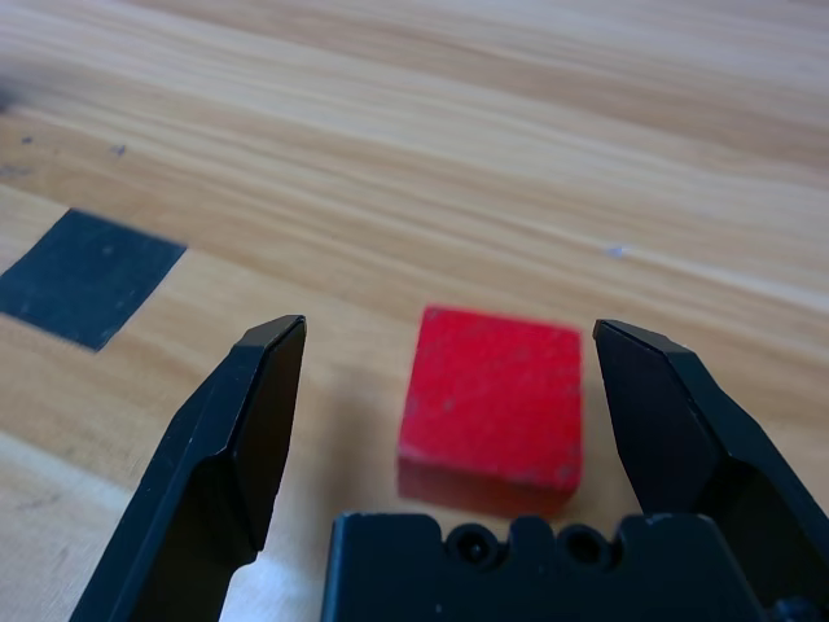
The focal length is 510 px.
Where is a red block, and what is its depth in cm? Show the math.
Position in the image: (495, 397)
Endpoints: (480, 512), (512, 317)
Span in pixels = √((512 - 480)² + (512 - 317)²) = 198 px
Physical span ≈ 5.0 cm
Depth = focal length · physical span / span in pixels = 510 · 5.0 / 198 = 12.9 cm
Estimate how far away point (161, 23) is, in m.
0.301
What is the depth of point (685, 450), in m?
0.088
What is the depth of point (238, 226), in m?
0.201
